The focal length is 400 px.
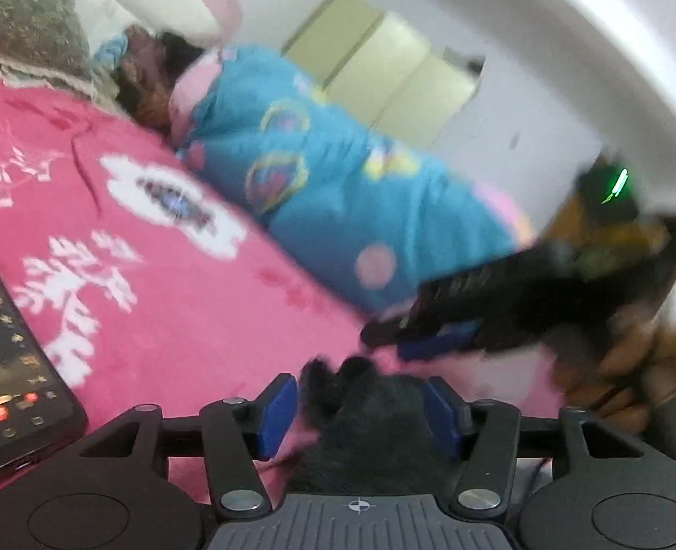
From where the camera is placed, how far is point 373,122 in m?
2.119

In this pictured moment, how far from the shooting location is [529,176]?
2478mm

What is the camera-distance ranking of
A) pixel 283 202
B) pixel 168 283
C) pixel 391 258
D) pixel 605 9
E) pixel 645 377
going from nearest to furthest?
pixel 645 377, pixel 168 283, pixel 391 258, pixel 283 202, pixel 605 9

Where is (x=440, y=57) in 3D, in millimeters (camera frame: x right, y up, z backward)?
(580, 1282, -2052)

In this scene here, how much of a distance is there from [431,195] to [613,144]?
271.5cm

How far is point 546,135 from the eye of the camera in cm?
242.4

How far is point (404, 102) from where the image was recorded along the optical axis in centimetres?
210.9

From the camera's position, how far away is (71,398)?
0.409ft

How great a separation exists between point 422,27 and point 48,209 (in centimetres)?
282.6

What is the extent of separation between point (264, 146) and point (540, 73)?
2.600 metres

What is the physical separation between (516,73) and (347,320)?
8.691ft

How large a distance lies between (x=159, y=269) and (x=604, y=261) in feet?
0.992

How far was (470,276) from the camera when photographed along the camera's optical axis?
19.6 centimetres

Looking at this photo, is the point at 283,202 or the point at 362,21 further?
the point at 362,21

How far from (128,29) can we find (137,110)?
1.144 feet

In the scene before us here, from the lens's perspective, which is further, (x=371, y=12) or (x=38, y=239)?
(x=371, y=12)

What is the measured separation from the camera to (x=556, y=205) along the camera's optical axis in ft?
8.063

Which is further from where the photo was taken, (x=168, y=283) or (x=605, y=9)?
(x=605, y=9)

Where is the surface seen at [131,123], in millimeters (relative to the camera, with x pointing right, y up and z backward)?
(-417, 304, -687)

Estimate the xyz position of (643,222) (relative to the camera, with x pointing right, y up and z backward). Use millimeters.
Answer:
(155, 28, -159)

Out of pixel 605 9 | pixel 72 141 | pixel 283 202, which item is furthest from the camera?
pixel 605 9

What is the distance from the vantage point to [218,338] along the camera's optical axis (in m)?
0.270

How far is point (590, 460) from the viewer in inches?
2.40
